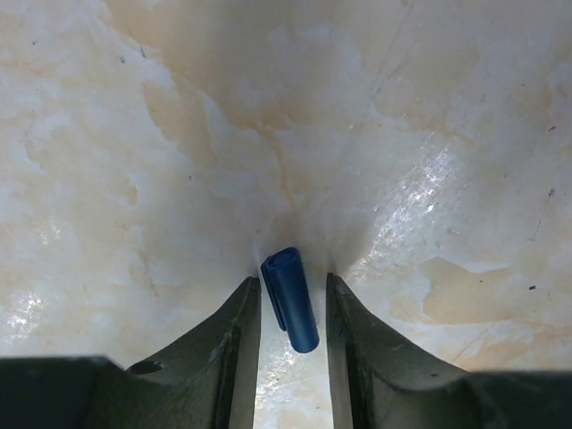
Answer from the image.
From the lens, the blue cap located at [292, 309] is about 147 mm away.
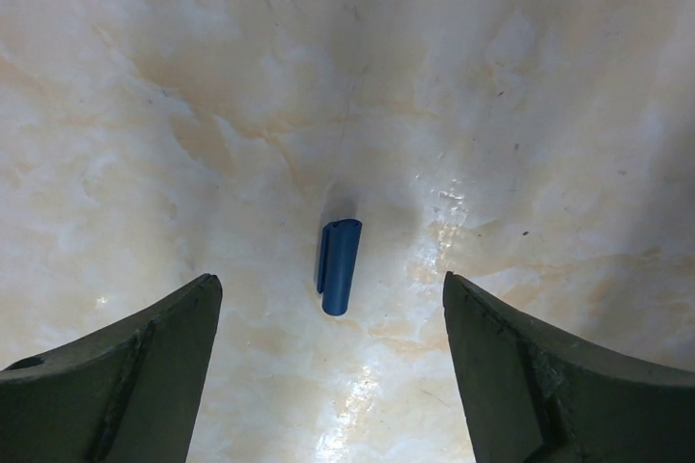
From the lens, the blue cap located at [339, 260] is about 164 mm away.
